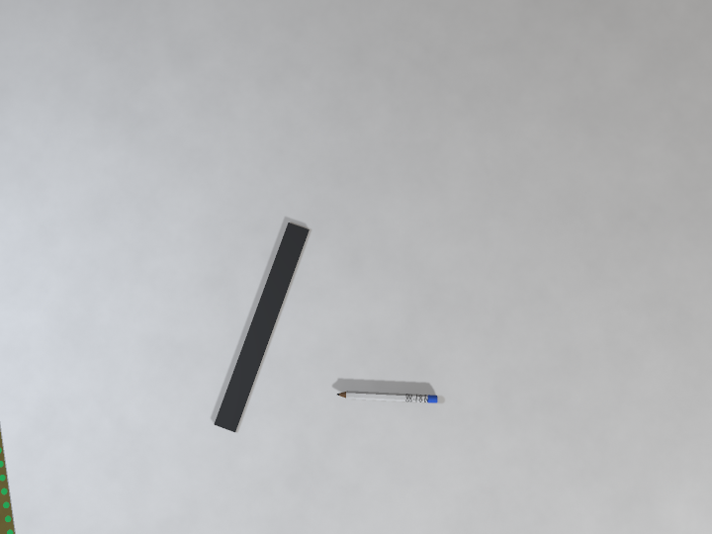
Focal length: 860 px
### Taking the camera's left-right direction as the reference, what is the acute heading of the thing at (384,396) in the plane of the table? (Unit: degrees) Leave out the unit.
3

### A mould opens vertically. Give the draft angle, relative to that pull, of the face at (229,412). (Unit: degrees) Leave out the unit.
90

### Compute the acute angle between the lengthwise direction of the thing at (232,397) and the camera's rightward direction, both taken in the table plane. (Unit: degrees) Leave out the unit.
70

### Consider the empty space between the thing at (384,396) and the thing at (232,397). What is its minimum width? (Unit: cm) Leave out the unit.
8

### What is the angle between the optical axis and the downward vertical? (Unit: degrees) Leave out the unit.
7

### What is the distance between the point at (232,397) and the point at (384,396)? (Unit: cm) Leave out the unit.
15

